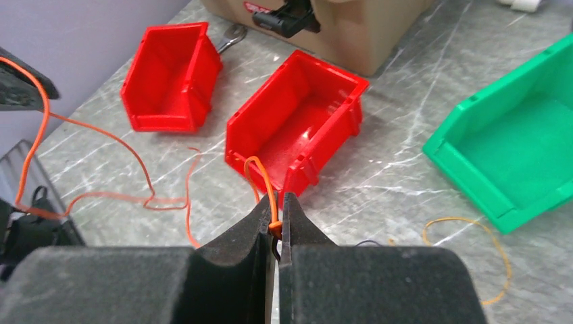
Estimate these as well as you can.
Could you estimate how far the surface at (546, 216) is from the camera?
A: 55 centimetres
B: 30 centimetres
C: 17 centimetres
B
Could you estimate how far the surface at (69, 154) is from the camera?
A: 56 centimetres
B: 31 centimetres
A
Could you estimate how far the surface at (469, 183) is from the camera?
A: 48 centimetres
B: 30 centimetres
B
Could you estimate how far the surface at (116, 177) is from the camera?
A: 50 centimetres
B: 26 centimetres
A
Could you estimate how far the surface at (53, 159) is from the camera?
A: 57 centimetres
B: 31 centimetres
A
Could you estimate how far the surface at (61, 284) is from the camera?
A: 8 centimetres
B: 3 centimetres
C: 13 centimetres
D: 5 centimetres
B
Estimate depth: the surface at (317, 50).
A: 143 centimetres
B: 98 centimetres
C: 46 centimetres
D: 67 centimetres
C
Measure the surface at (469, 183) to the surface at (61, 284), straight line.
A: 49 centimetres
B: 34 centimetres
B
